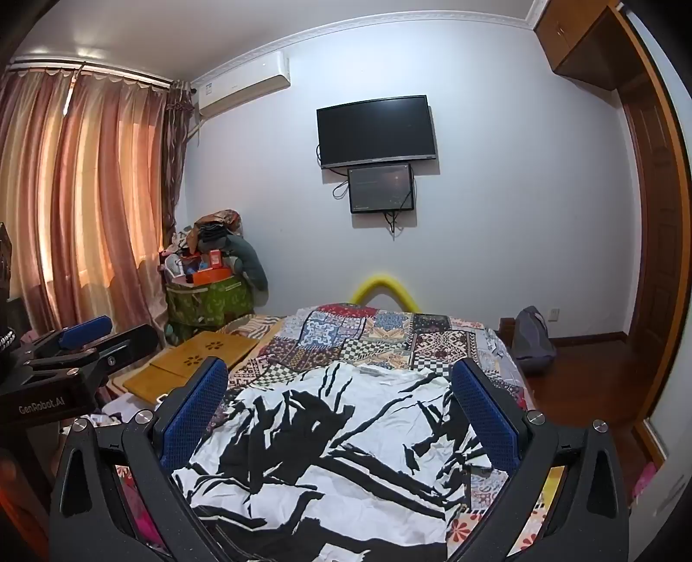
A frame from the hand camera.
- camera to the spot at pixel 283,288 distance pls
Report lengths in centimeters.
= 195.6
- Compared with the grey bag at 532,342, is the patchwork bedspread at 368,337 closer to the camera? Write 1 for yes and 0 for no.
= 1
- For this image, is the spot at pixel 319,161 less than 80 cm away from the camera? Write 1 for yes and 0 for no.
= 0
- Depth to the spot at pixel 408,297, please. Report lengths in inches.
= 66.3
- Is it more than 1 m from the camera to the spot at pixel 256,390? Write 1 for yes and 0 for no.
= 0
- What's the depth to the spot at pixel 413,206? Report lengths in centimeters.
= 148.9
